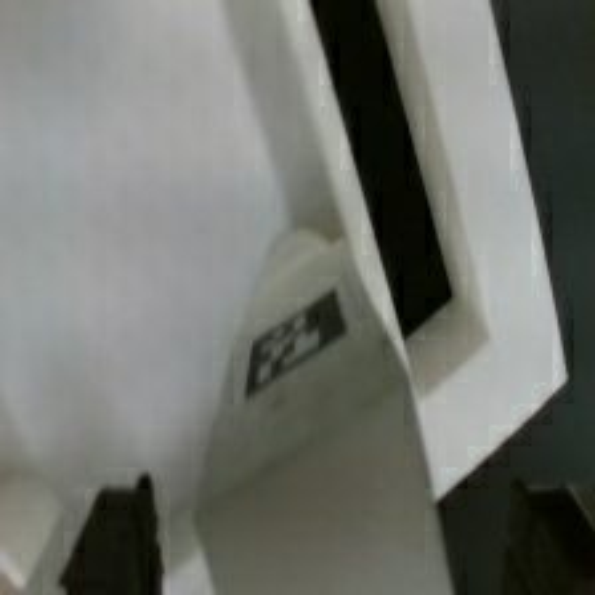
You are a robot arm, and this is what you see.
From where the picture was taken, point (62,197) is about 14.4 centimeters away.
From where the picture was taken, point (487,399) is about 13.1 centimeters away.
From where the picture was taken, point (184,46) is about 14.0 centimeters away.
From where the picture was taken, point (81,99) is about 14.1 centimeters away.
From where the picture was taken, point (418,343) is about 15.3 centimeters away.
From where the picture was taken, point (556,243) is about 15.6 centimeters away.
